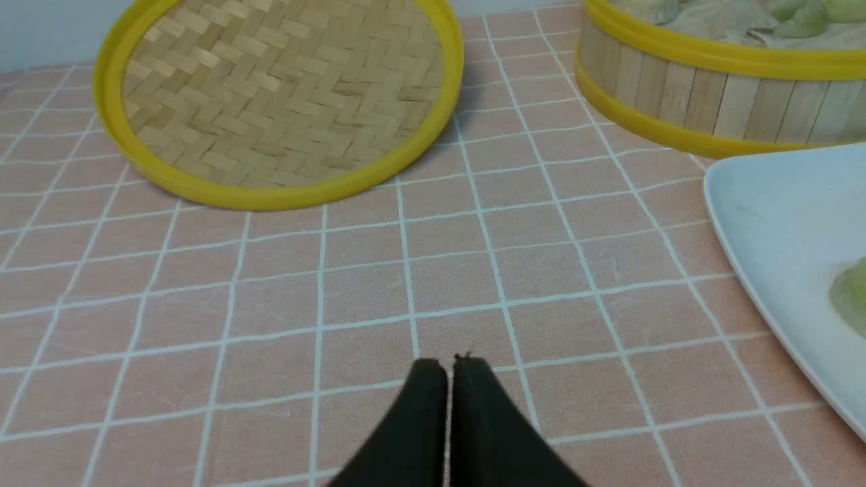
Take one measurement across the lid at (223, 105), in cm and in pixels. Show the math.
True span ≈ 24.0 cm
Opposite edges: (95, 105), (455, 105)
Apparent span = 455 − 95 = 360 px
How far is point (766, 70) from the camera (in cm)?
34.8
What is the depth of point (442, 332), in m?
0.304
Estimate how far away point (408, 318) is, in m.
0.313
